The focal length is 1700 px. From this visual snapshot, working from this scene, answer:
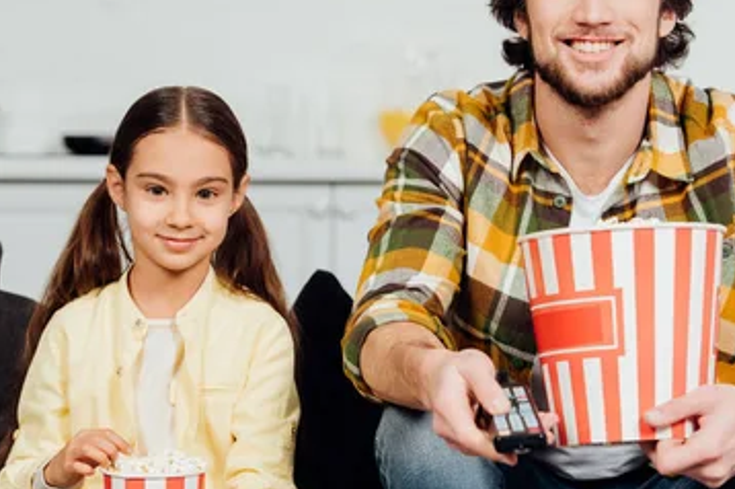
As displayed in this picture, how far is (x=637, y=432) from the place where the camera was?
1.46 meters

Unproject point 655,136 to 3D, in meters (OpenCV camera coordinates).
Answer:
(0.34, -0.13, 2.02)

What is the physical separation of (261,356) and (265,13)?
104 inches

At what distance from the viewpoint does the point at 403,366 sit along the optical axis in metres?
1.71

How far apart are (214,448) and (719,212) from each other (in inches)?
25.9

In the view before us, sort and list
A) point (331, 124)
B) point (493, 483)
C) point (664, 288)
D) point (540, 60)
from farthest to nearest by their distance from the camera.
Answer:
point (331, 124) > point (540, 60) > point (493, 483) > point (664, 288)

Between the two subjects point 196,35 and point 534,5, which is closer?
point 534,5

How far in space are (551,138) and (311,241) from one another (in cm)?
207

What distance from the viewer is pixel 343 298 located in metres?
2.26

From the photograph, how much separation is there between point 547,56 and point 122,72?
9.01 ft

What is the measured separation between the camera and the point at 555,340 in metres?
1.47

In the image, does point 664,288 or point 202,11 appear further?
point 202,11

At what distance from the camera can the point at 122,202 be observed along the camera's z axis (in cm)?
215

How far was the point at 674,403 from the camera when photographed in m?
1.45

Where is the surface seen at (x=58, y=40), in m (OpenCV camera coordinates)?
(-0.84, -0.55, 4.58)

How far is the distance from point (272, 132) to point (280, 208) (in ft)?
1.57

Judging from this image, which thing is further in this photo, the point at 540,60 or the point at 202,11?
the point at 202,11

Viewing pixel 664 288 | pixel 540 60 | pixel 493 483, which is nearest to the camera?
pixel 664 288

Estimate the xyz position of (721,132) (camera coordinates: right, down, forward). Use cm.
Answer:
(42, -13, 202)

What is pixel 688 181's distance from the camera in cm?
201

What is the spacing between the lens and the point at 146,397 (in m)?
2.06

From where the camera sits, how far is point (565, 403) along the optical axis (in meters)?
1.46

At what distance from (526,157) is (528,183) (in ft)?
0.10
